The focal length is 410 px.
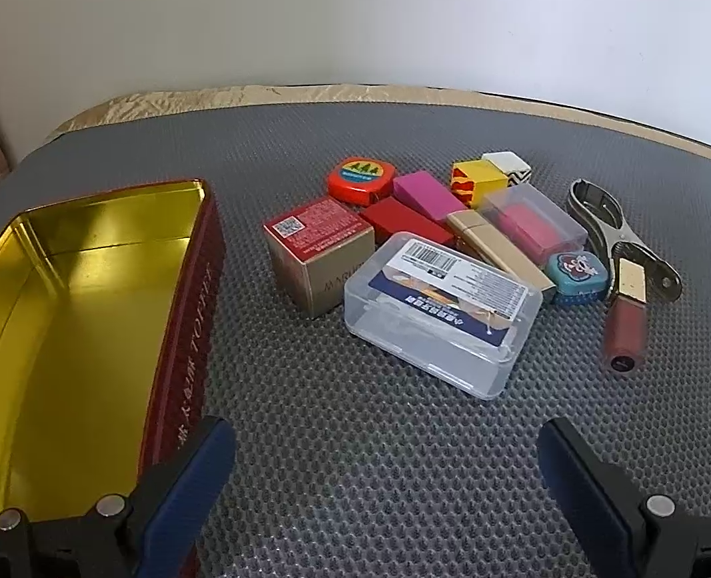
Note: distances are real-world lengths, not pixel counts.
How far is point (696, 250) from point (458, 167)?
216 millimetres

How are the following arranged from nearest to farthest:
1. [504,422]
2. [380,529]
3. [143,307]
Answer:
[380,529] → [504,422] → [143,307]

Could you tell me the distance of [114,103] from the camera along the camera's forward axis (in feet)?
1.542

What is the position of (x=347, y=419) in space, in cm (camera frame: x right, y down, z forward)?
(-0.4, 5.8, 17.6)

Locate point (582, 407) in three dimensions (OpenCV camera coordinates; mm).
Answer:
(111, 59, 175)

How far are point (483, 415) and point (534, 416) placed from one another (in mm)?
25

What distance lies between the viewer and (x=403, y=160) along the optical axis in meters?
0.325

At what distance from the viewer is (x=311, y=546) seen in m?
0.139

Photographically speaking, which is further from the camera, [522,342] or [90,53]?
[90,53]

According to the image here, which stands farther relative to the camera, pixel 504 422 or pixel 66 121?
pixel 66 121

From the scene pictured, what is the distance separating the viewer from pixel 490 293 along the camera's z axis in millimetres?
199

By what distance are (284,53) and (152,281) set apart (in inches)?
12.66

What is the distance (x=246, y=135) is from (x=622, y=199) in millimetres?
354

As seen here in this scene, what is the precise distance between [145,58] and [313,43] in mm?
230

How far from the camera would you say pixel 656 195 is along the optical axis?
0.996 ft

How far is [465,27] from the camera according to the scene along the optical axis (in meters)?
0.374

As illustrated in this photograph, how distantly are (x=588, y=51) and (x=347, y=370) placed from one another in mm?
451

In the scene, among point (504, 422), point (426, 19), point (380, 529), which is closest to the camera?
point (380, 529)

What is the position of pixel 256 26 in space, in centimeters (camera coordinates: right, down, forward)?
(-12.0, -30.4, 39.7)

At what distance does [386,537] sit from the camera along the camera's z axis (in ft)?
0.461

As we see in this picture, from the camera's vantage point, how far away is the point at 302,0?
1.220 ft

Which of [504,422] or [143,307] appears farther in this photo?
[143,307]

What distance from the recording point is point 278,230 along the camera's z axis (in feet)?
0.734
